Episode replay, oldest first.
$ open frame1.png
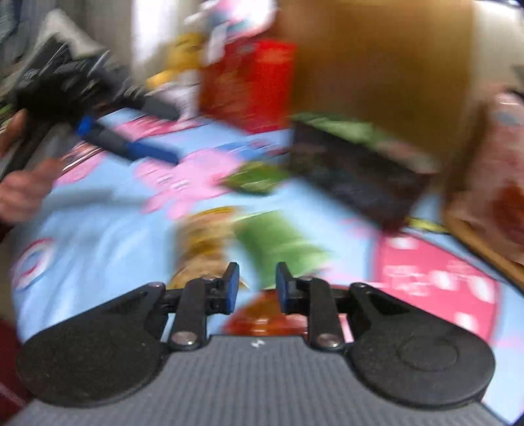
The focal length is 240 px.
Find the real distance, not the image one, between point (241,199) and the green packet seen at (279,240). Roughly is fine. Approximately 10 centimeters
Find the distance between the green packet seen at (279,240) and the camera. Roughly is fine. Approximately 19 centimeters
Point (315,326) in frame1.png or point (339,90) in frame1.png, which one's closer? Point (315,326) in frame1.png
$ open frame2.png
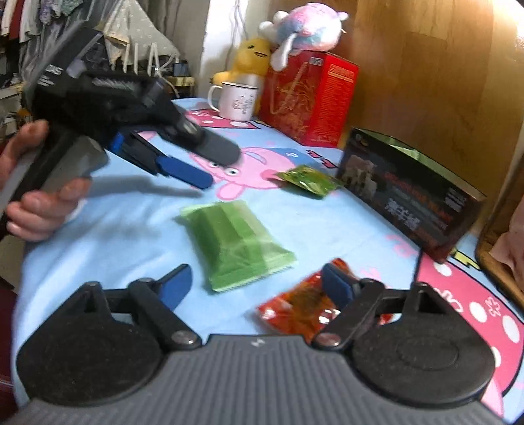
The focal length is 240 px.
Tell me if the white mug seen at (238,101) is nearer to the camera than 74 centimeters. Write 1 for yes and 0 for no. 1
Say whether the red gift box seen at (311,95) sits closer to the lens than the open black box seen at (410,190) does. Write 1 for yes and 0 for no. 0
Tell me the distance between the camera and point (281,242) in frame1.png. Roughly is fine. Approximately 19 centimeters
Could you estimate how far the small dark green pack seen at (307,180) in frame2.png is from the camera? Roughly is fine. Approximately 28 centimeters
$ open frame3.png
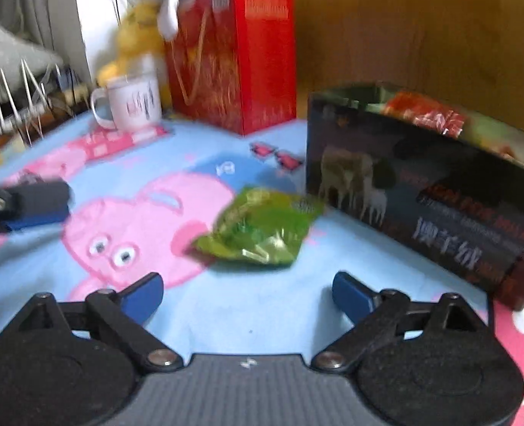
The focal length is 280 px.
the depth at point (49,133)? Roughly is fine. Approximately 54 centimeters
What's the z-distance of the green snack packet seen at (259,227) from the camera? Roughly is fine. Approximately 18 centimeters
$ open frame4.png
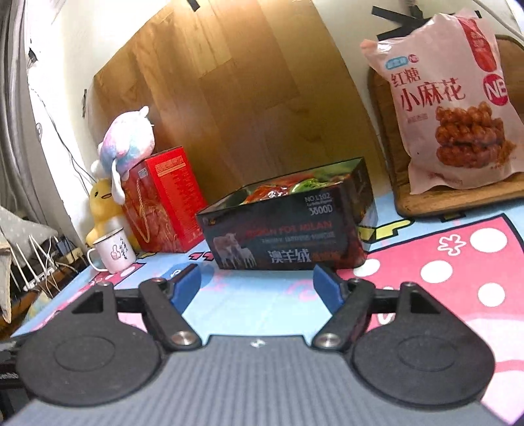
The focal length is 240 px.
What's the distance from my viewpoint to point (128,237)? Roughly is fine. Approximately 54 centimeters
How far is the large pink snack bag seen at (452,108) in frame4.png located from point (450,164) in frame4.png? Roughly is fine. Approximately 7 centimeters
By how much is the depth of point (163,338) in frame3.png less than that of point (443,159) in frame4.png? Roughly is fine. 11 centimeters
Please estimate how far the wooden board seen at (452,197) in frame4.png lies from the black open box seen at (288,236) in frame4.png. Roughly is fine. Approximately 20 centimeters
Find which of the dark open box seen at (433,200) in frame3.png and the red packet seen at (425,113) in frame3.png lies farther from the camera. The red packet
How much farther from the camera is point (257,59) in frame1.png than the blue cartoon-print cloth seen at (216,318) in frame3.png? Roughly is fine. 23 centimeters
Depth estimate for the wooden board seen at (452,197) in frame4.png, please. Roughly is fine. Approximately 21 centimeters
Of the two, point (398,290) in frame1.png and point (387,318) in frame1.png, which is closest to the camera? Point (387,318) in frame1.png
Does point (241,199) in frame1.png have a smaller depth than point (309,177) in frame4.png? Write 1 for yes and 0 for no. 1
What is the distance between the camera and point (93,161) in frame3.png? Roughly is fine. Approximately 31 centimeters
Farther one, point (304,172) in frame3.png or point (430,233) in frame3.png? Point (304,172) in frame3.png
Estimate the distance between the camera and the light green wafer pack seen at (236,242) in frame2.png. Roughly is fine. Approximately 16 centimeters
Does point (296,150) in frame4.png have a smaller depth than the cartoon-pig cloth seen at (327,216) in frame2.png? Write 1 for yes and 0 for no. 0
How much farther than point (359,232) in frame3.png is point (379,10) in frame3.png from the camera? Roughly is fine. Approximately 6 centimeters
